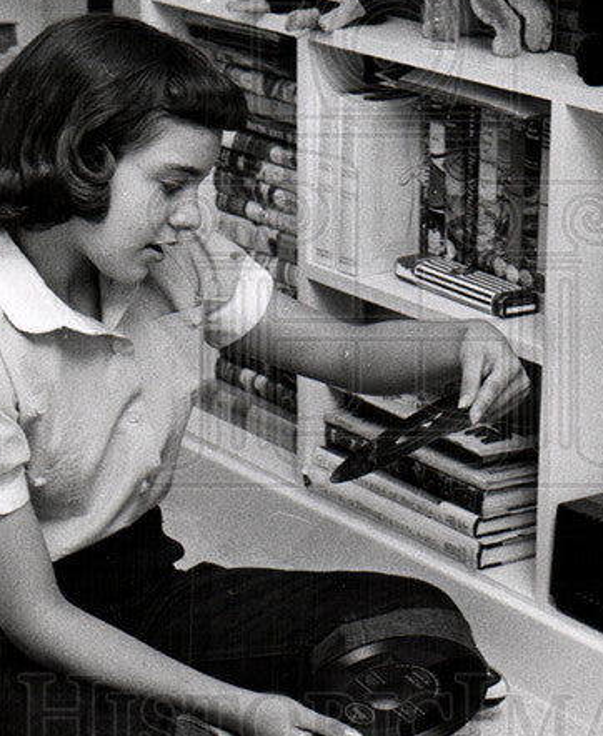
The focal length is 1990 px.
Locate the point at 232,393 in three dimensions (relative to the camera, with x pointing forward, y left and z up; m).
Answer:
(2.35, 0.08, -0.03)

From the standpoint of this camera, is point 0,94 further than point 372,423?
No

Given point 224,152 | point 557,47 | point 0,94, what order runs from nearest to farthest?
point 0,94 → point 557,47 → point 224,152

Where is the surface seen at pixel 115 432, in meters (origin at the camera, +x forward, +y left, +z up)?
(1.68, 0.16, -0.05)

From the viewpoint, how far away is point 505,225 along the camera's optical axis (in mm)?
2038

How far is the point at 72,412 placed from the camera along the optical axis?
1.64 m

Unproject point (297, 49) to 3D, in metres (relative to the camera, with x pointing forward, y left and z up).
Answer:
(2.20, 0.01, 0.35)

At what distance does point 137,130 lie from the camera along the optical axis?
1.52m

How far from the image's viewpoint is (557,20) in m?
1.95

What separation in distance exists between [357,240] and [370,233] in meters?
0.02

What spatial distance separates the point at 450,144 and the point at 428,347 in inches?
14.6

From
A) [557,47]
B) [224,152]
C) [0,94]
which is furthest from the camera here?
[224,152]

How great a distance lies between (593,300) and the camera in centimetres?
190

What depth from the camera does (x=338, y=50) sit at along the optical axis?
2137 millimetres

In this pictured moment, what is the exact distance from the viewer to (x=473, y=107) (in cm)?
204

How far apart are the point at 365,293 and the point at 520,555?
322 mm

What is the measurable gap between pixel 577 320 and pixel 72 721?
0.63 meters

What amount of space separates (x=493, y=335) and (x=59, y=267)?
1.24 feet

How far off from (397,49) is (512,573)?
1.80ft

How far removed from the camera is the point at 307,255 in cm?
221

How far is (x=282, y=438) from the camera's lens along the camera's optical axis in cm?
232

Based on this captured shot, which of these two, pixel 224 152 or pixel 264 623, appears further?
pixel 224 152

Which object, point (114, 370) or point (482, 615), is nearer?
point (114, 370)
